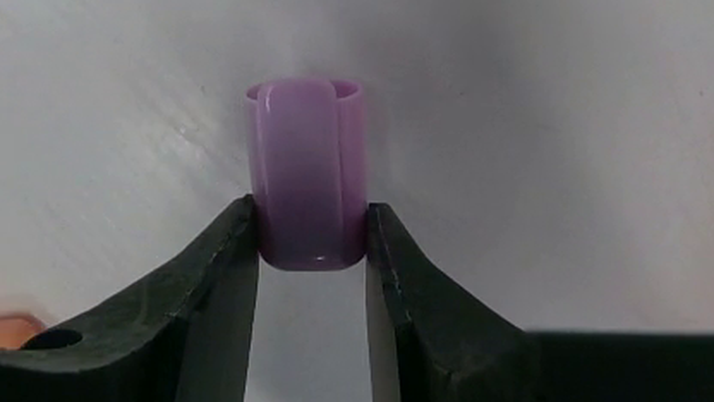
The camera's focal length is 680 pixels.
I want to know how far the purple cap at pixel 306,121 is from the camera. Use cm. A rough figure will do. 13 centimeters
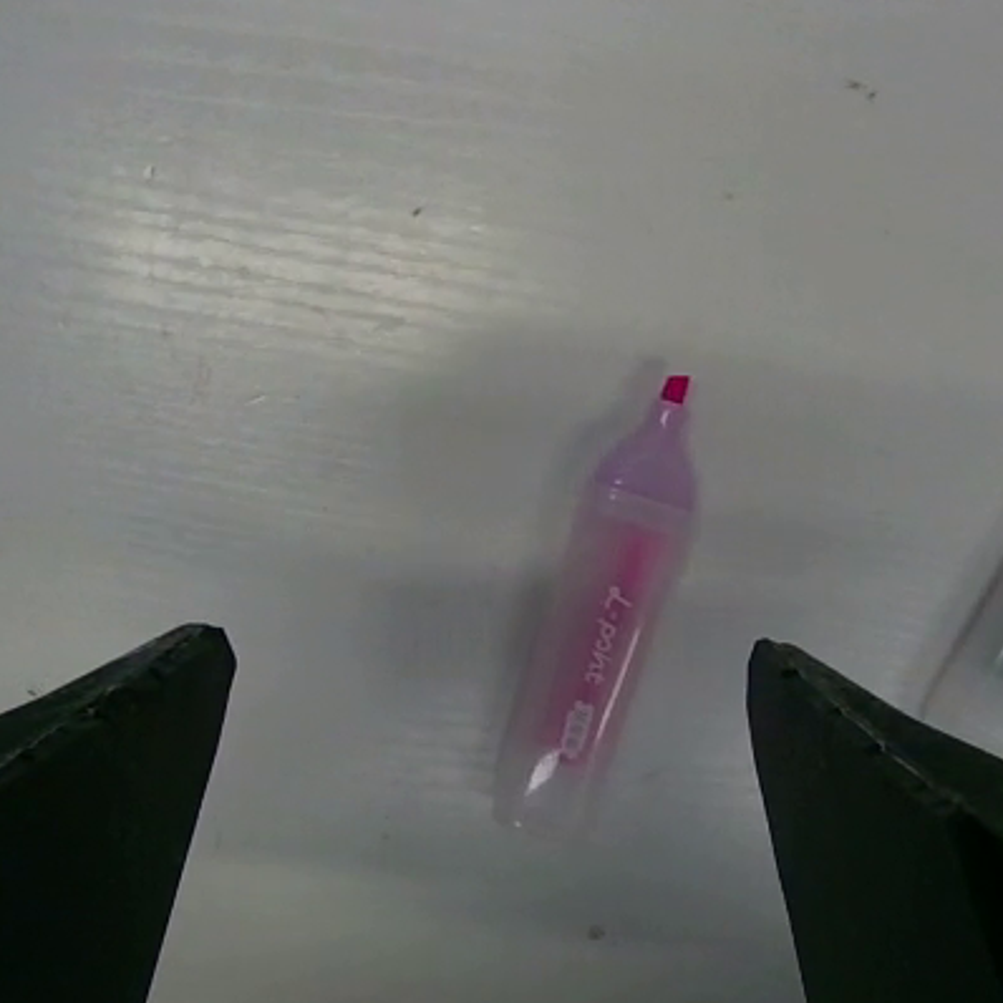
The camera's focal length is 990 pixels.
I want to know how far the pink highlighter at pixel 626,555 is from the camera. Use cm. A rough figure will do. 21 centimeters
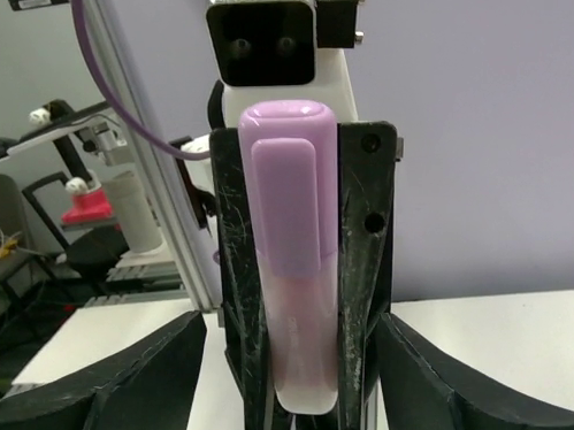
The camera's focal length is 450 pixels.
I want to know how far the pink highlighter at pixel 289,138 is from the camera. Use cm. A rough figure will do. 11 centimeters
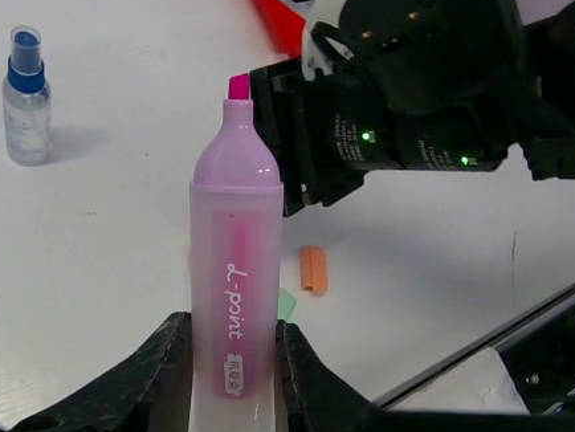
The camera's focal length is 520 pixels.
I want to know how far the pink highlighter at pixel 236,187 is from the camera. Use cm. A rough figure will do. 12 centimeters
